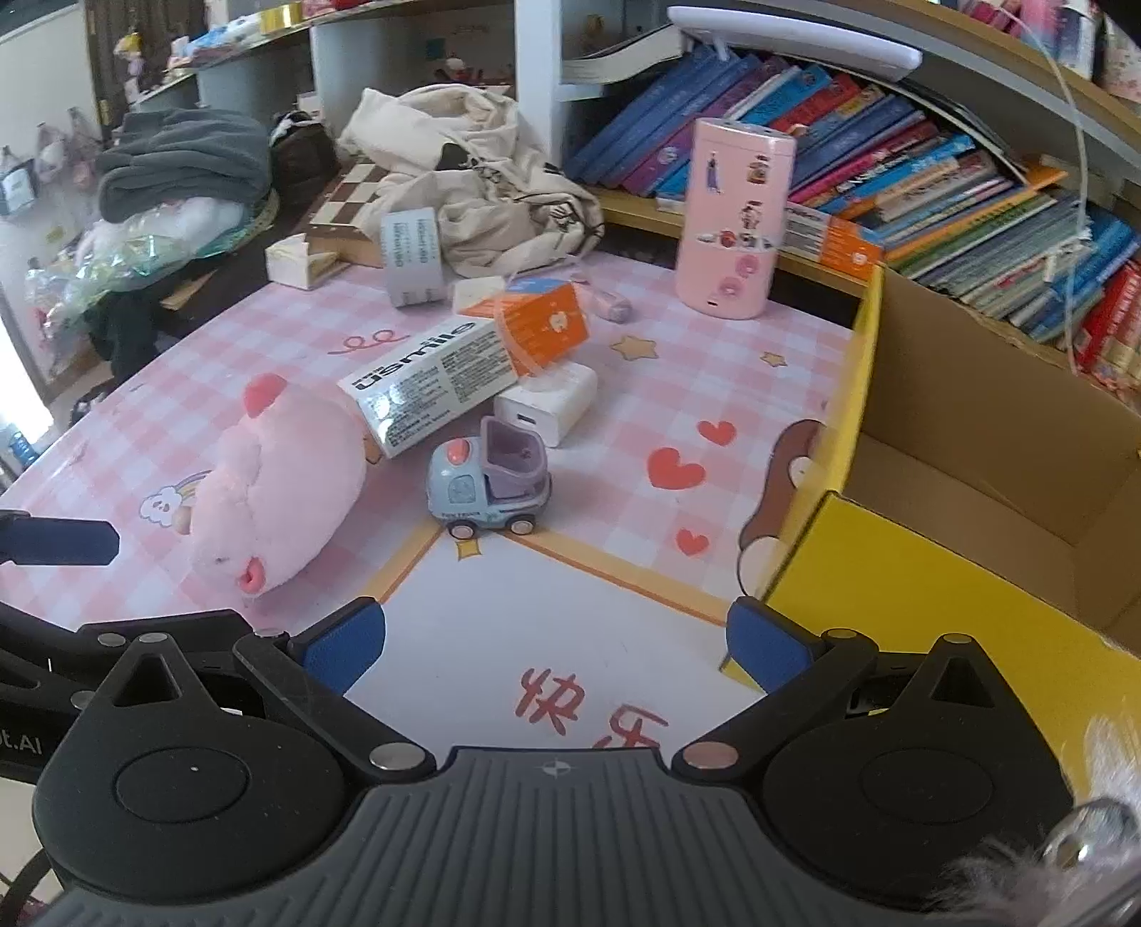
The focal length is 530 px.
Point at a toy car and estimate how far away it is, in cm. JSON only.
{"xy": [489, 485], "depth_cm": 25.0}
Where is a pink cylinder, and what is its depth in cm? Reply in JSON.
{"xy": [734, 221], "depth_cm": 36.3}
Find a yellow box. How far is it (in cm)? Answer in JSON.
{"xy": [999, 499], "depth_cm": 26.3}
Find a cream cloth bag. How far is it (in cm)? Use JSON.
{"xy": [470, 157], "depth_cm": 43.4}
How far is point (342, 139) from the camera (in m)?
0.43
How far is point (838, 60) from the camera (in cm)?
32.4
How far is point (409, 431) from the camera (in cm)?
27.9
